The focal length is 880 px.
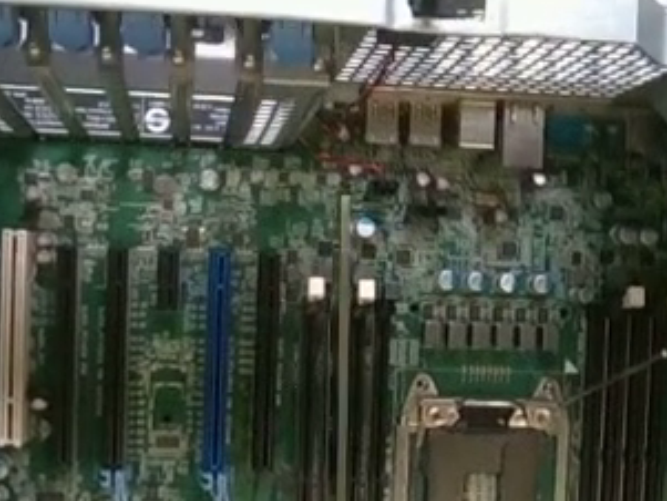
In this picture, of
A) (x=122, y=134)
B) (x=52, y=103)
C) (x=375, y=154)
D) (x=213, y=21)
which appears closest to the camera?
(x=213, y=21)

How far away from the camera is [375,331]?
368 mm

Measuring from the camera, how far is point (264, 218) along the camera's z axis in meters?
0.368

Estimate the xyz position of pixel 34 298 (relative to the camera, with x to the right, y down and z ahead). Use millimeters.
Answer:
(-122, 19, 347)

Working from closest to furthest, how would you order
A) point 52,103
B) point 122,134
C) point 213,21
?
point 213,21
point 52,103
point 122,134

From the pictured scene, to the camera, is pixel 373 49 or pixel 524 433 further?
pixel 524 433

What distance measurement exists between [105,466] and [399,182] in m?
0.170

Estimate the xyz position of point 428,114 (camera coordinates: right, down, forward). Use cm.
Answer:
(3.8, -5.4, 36.3)

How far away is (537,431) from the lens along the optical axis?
1.253 ft

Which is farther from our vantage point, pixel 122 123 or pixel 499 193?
pixel 499 193

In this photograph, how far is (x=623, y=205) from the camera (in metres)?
0.396

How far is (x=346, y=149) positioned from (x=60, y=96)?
0.128 meters

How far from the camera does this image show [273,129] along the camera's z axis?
1.087ft

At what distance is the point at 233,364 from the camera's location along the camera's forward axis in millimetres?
361

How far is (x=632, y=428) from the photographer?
38.9 centimetres

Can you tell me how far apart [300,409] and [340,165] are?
0.340 ft

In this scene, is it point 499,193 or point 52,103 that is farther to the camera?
point 499,193

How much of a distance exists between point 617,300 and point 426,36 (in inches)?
7.91

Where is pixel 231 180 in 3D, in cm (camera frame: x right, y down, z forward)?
(-4.3, -2.9, 36.6)

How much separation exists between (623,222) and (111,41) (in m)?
0.249

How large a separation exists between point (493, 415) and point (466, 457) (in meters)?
0.021

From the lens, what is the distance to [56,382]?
1.137 ft

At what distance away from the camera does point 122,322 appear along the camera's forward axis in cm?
35.2
